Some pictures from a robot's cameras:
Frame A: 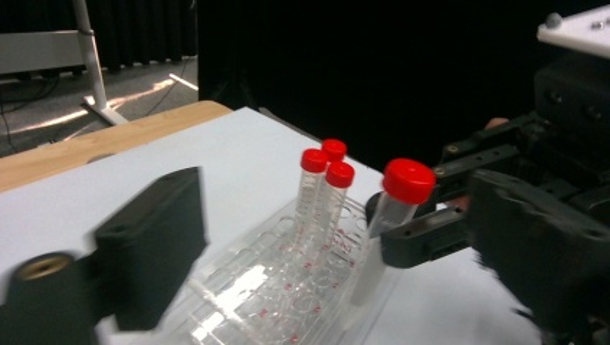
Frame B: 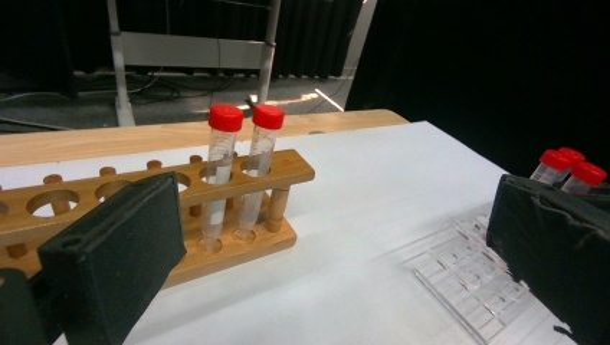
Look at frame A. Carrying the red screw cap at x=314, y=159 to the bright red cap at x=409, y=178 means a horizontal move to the right in the frame.
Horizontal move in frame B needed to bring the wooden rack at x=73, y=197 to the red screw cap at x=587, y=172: right.
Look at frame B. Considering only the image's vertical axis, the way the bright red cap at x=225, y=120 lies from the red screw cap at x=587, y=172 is up.
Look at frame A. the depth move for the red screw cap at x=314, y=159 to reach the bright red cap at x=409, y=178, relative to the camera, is closer
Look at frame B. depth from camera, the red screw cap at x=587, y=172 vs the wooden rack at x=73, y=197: farther
